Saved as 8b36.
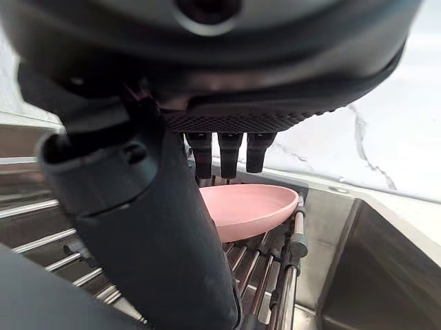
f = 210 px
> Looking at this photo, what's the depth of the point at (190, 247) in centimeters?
6.8
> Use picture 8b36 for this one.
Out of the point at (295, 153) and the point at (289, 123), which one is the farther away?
point at (295, 153)
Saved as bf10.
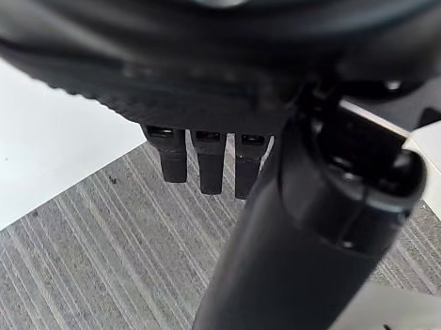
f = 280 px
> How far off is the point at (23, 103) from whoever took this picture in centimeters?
45.9
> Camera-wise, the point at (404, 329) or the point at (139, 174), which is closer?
point at (404, 329)
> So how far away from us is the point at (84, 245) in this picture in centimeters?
65.0
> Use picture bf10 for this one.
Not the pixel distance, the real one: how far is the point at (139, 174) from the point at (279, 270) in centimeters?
65.4
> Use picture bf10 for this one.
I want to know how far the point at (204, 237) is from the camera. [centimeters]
62.2
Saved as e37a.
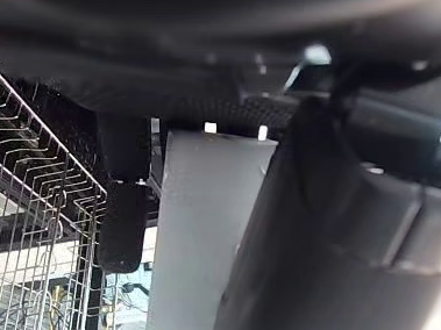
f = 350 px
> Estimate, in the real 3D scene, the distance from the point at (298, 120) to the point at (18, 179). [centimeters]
61.6
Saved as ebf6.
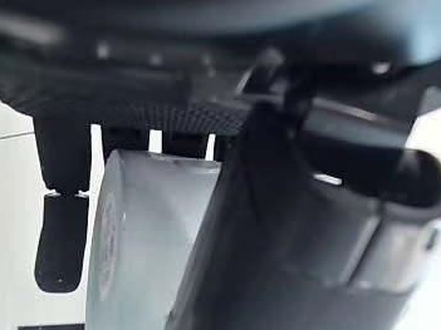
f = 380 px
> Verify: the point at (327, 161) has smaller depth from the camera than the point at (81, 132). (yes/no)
yes
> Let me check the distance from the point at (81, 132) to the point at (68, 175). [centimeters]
2.0
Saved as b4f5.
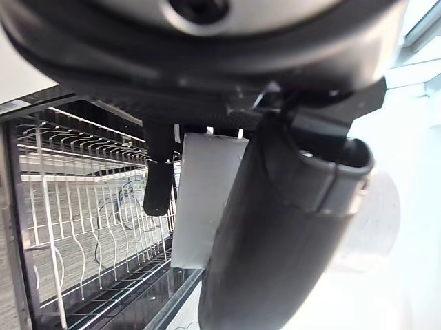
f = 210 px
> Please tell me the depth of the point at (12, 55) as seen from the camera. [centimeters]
17.6
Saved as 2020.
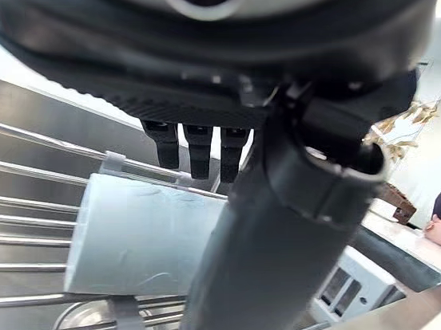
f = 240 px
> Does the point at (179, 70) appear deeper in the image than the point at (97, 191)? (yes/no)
no
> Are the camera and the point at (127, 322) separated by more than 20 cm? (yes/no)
no
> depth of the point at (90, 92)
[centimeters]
6.2
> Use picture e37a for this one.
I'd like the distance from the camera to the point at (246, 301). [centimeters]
6.3
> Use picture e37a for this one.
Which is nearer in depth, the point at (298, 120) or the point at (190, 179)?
point at (298, 120)
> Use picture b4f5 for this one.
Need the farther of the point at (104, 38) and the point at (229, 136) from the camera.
point at (229, 136)
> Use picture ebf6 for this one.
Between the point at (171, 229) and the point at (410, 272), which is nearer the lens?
point at (410, 272)
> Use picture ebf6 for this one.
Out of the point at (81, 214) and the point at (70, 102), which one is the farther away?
point at (81, 214)
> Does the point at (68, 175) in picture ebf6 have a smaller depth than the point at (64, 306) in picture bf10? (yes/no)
yes
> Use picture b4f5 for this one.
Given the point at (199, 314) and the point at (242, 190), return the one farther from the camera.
point at (199, 314)
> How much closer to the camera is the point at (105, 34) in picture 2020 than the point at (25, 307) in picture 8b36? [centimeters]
2.6
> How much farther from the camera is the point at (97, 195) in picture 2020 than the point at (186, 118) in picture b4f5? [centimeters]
4.0
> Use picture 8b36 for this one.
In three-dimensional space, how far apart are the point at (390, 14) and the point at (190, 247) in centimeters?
7.7
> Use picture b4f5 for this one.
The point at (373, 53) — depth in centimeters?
4.6
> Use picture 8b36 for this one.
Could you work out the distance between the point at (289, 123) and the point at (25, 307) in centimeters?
11.7
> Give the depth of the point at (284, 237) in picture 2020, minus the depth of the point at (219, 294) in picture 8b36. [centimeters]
-2.4
